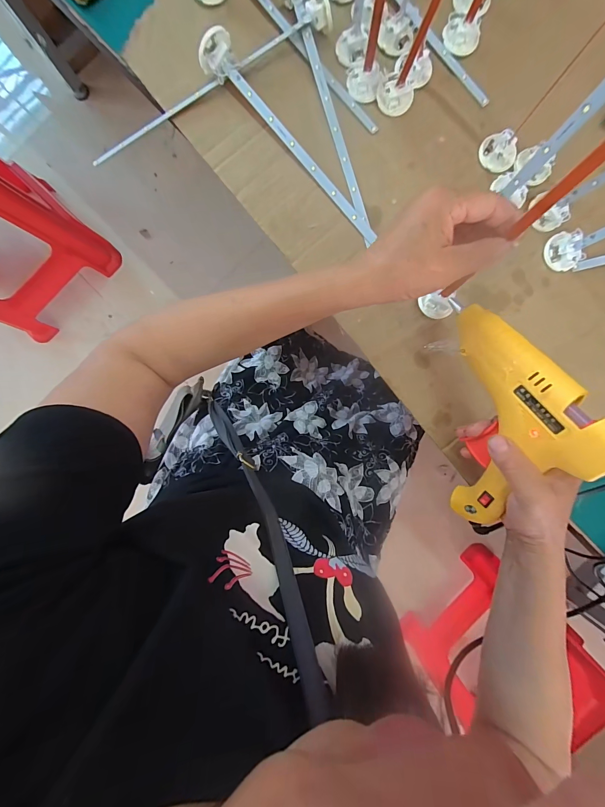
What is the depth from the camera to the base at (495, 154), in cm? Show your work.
Edge pixels: (498, 132), (498, 174)
Real size parallel to the image plane ~ 4.4 cm
Size in the image = 174 - 132 = 42 px
Focal length ~ 320 px
Depth = focal length * real size / size in the image = 320 * 4.4 / 42 = 33.5 cm
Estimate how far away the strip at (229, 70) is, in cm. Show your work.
Edge pixels: (206, 30), (367, 245)
Real size parallel to the image plane ~ 28.1 cm
Size in the image = sqrt((367 - 206)**2 + (245 - 30)**2) = 269 px
Depth = focal length * real size / size in the image = 320 * 28.1 / 269 = 33.4 cm
